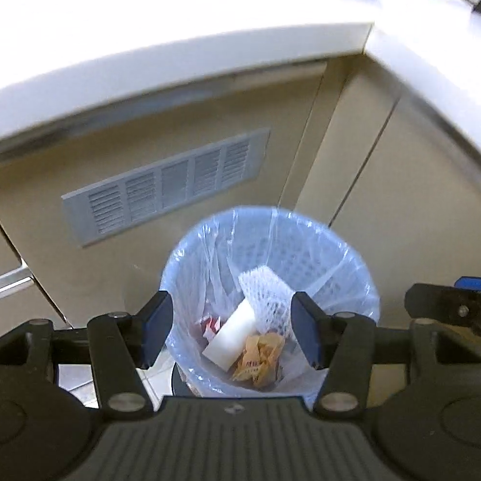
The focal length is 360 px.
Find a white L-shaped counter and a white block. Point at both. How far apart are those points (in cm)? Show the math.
White L-shaped counter: at (146, 24), depth ≈ 23.1 cm
White block: at (229, 335), depth ≈ 50.3 cm
Difference in the image plane ≈ 31.8 cm
Depth difference = 50.3 - 23.1 = 27.2 cm
Total distance = √(difference in the image plane² + depth difference²) = √(31.8² + 27.2²) = 41.8 cm
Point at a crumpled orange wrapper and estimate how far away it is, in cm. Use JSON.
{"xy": [263, 356], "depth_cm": 48.6}
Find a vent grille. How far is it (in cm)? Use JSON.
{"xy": [166, 185], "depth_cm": 36.6}
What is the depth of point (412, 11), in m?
0.368
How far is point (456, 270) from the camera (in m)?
0.345
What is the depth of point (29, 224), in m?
0.293
